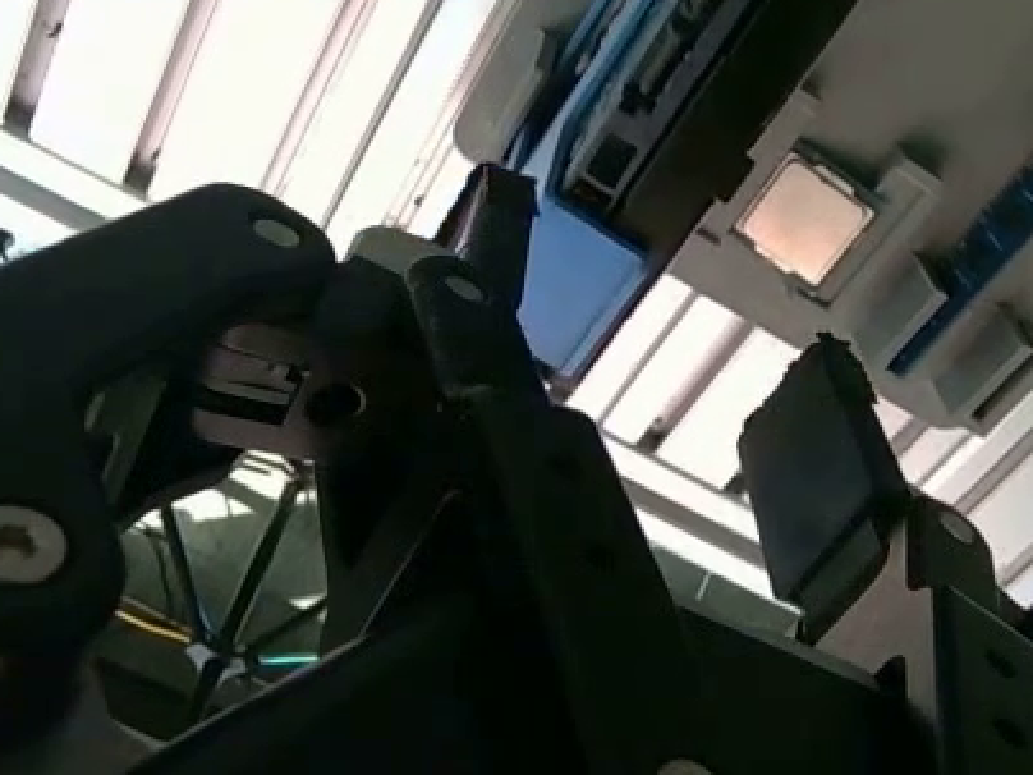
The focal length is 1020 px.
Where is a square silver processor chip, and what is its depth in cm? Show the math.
Pixel: (804, 218)
Edges: (773, 264), (835, 180)
Size in the image = √((835 - 773)² + (264 - 180)²) = 104 px
True size ≈ 3.2 cm
Distance = focal length · true size / size in the image = 1020 · 3.2 / 104 = 31.4 cm
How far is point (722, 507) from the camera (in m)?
0.40
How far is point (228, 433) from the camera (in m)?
0.10
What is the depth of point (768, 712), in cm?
8.6
